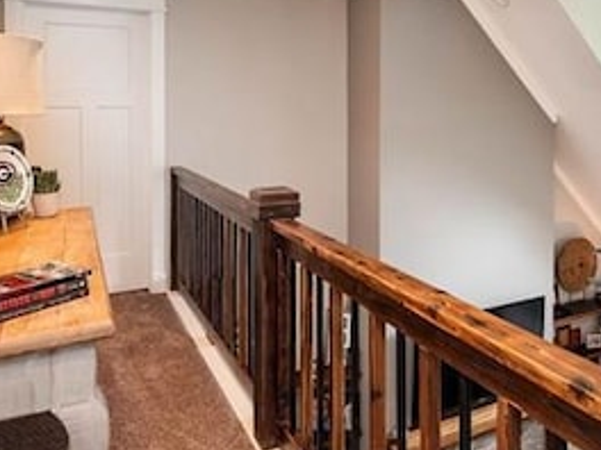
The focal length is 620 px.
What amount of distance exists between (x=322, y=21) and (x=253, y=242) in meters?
2.83

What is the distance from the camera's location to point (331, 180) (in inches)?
195

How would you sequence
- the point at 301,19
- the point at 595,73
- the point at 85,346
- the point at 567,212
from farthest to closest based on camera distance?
the point at 567,212, the point at 301,19, the point at 595,73, the point at 85,346

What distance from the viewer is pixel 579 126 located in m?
4.78

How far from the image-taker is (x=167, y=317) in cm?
389

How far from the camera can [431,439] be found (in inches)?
51.1

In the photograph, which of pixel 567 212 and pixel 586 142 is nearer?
pixel 586 142

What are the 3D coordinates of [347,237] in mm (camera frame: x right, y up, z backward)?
(406, -83, -5033)

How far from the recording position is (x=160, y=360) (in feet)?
10.5

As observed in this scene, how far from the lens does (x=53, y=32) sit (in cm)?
420

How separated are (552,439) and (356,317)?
83 centimetres

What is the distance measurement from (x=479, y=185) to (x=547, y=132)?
885mm

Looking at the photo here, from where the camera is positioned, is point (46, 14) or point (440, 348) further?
point (46, 14)

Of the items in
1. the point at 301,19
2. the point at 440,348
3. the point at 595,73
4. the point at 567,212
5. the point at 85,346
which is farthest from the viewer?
the point at 567,212

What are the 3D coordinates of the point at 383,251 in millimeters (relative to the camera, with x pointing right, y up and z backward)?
(637, -180, -4593)

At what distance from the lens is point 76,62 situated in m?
4.28

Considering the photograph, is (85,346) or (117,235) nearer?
(85,346)

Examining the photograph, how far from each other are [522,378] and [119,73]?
12.8ft

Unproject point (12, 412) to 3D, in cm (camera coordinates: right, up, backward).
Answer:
(-58, -38, -155)

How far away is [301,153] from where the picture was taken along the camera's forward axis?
4842 millimetres

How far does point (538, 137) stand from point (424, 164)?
1223mm

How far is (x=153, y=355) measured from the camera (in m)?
3.27

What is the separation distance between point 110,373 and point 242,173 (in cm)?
198
